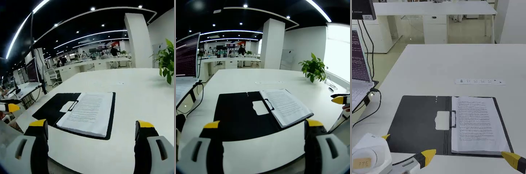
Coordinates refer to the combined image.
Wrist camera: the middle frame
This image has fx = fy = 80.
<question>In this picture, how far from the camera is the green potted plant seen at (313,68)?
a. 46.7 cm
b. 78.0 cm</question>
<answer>b</answer>
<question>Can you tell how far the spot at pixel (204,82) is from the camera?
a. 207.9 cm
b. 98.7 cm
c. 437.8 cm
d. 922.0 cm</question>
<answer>a</answer>
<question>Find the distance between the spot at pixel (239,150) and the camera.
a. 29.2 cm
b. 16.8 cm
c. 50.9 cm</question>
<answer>b</answer>
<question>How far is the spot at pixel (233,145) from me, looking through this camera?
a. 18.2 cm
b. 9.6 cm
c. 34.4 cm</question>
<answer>a</answer>
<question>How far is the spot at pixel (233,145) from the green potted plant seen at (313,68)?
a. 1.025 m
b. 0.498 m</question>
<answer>a</answer>
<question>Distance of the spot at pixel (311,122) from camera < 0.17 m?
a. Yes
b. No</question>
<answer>a</answer>
